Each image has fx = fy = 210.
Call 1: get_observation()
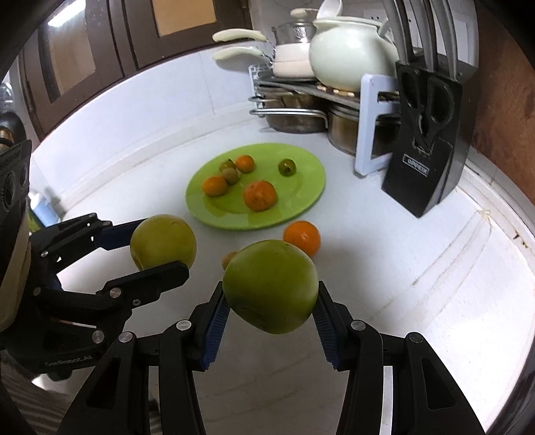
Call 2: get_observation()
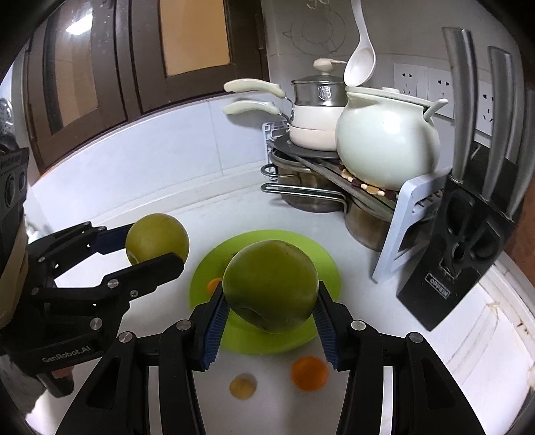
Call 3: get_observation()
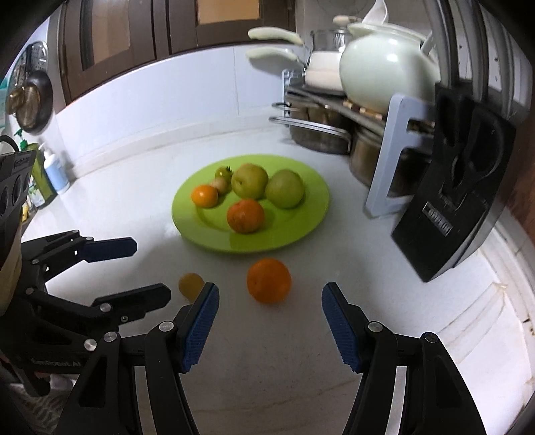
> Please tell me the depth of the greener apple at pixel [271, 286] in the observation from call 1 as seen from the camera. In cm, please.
9
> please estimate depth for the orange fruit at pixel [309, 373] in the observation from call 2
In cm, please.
17
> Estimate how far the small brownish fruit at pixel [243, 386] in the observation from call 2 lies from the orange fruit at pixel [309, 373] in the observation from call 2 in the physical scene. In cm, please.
7
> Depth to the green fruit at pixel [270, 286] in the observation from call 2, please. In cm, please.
9
